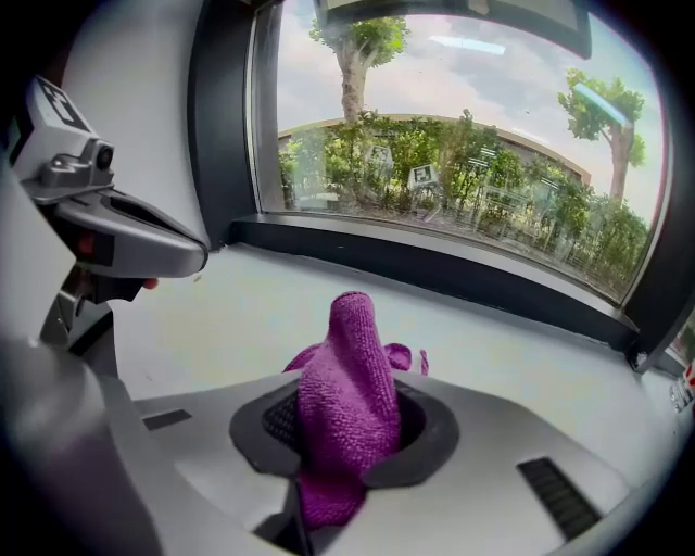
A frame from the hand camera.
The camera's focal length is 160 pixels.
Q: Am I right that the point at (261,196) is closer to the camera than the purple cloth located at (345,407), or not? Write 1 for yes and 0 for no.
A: 0
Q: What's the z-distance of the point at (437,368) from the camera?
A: approx. 4.6 inches
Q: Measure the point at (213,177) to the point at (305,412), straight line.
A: approx. 15.4 inches
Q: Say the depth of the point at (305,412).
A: approx. 2.4 inches
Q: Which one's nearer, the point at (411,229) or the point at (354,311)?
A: the point at (354,311)
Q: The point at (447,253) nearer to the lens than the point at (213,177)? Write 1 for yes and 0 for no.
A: 1
